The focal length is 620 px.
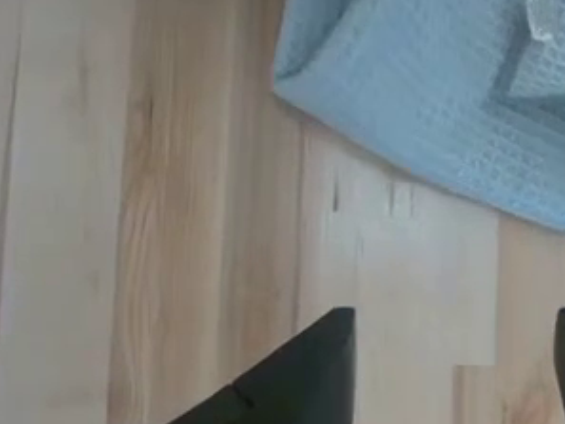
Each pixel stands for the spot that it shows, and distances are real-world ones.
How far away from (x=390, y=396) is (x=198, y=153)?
142 millimetres

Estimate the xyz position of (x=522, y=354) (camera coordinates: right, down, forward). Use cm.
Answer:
(11.8, 7.1, 28.9)

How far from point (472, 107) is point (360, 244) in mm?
88

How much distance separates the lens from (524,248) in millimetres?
292

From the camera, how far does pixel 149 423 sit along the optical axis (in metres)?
0.28

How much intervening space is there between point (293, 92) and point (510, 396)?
179mm

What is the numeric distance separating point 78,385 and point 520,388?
0.661ft

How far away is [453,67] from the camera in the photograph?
0.29 m

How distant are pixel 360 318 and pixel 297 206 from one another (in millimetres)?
60

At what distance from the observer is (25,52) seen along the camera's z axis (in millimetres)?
285

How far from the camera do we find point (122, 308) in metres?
0.28

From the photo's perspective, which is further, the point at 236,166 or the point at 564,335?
the point at 236,166

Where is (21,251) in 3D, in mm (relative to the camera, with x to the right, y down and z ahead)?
(-106, 17, 280)

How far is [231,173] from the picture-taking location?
0.941 feet

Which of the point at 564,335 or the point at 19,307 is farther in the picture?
the point at 19,307

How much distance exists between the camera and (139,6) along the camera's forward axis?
289 millimetres

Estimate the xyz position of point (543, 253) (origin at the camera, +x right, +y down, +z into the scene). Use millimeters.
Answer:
(131, 21, 292)

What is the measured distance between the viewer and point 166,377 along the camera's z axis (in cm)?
28.0

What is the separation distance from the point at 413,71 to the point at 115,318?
0.17 meters

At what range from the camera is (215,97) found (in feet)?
0.95

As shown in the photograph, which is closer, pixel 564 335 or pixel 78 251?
pixel 564 335
